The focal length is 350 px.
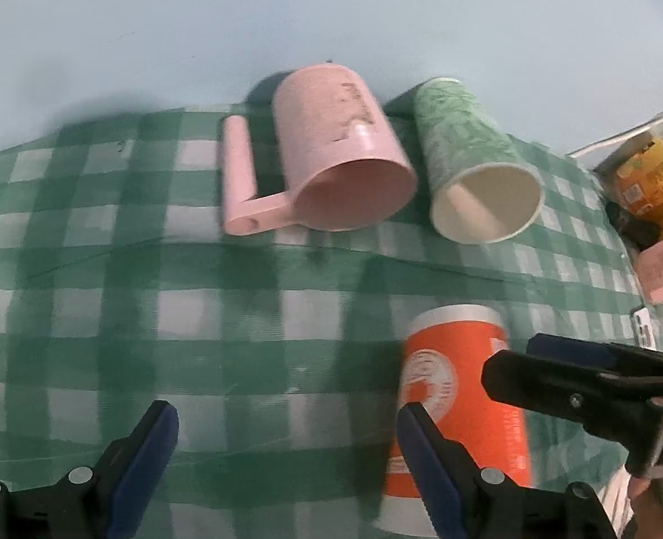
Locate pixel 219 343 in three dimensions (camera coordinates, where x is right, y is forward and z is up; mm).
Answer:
(-60, 176, -39)

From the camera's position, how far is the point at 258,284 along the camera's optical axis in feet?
0.644

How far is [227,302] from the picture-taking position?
0.186 meters

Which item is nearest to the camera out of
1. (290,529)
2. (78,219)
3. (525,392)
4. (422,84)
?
(525,392)

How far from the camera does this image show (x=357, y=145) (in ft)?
0.544

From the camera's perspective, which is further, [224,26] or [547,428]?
[547,428]

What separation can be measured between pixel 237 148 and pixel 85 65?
0.134 meters

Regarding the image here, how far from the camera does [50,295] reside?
0.154 meters

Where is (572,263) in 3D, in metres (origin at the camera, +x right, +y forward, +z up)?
(0.261, 0.308, 0.016)

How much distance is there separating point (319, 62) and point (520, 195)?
178 mm

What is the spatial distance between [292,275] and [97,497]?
16.2cm

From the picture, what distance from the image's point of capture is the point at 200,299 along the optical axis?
0.182 metres

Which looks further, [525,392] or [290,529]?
[290,529]

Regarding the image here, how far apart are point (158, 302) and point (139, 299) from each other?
0.012 m

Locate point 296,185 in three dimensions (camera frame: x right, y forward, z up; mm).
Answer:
(-17, 176, 44)

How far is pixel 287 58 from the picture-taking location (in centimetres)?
22.3

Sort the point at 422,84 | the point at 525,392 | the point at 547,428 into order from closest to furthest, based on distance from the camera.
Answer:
the point at 525,392 → the point at 547,428 → the point at 422,84

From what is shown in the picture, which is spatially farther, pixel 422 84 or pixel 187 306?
pixel 422 84

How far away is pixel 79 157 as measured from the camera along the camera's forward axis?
195mm

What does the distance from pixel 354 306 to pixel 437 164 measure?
0.113m

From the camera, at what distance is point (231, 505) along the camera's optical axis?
0.143 m

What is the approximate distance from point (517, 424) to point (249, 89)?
0.282 m

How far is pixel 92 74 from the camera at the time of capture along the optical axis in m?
0.174
